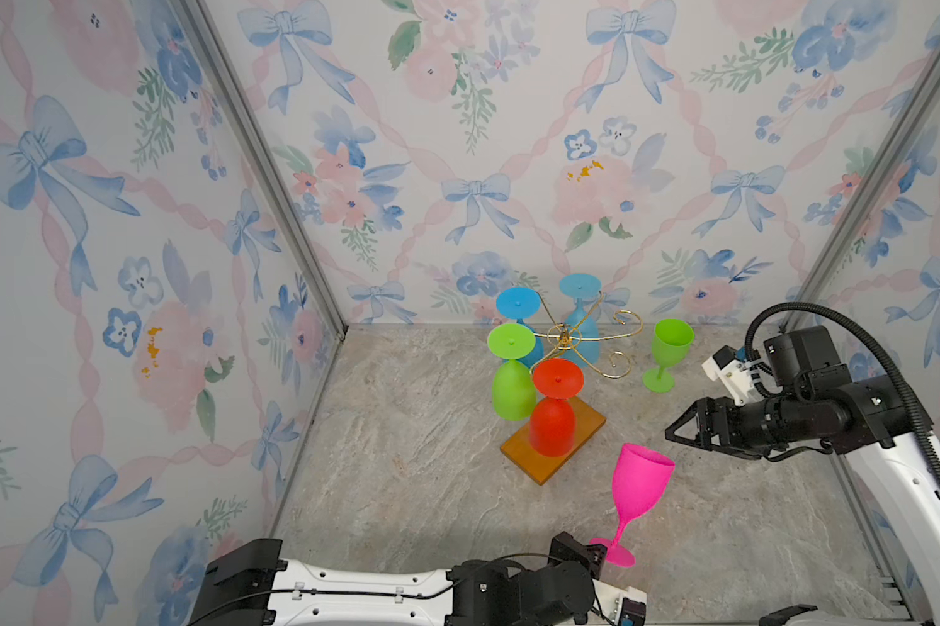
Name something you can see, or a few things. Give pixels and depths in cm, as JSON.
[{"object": "gold wire rack wooden base", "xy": [571, 334], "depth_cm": 78.3}, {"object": "red wine glass", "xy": [554, 380], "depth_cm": 69.3}]
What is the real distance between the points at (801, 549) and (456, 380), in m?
0.799
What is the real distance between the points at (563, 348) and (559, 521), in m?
0.351
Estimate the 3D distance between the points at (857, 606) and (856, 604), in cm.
0.3
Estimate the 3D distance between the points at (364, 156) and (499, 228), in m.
0.303
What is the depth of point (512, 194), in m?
0.989
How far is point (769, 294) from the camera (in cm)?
119.2
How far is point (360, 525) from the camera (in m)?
0.904
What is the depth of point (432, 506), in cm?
92.5
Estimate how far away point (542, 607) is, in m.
0.514
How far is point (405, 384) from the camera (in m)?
1.121
